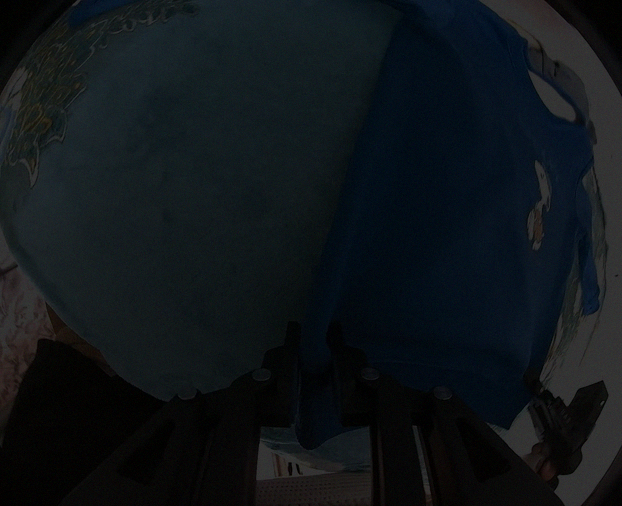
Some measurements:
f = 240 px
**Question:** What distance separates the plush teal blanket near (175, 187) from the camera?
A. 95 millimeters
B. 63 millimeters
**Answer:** A

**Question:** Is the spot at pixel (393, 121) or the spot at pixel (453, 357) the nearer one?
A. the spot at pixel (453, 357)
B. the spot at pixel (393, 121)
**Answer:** B

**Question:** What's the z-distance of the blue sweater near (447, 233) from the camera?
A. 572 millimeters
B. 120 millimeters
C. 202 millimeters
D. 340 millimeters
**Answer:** B

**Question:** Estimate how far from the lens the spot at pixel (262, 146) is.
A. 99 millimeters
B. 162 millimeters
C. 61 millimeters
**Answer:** A

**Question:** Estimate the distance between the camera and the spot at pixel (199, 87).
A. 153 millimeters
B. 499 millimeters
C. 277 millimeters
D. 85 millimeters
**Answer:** D

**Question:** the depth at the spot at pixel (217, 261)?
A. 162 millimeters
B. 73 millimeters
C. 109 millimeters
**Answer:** C

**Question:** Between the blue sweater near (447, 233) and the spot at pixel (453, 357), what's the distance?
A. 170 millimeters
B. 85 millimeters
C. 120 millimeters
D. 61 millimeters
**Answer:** B

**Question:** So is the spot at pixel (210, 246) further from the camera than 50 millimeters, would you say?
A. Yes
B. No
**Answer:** A

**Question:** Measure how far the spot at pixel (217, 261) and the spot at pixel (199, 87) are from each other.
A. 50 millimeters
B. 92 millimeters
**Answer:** B

